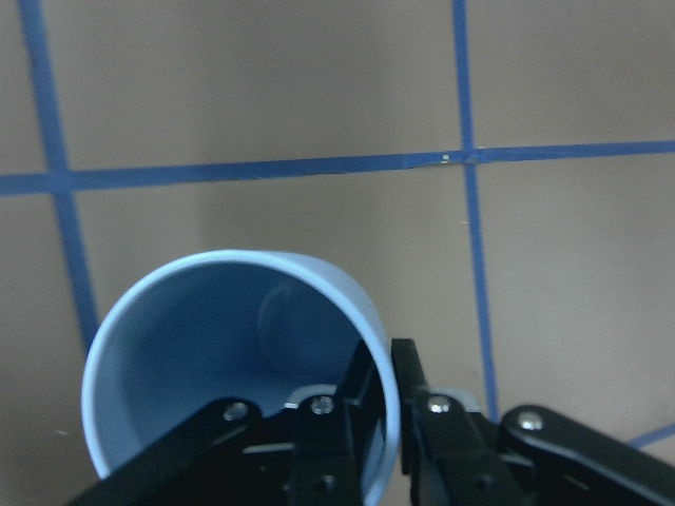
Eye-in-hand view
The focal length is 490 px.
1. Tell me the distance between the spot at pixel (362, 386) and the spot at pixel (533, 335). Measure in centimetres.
About 26.7 centimetres.
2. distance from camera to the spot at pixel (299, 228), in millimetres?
About 290 millimetres.
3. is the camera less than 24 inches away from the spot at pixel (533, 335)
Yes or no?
Yes.
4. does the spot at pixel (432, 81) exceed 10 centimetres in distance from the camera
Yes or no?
Yes.
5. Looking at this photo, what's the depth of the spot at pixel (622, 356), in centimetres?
About 39.0 centimetres.
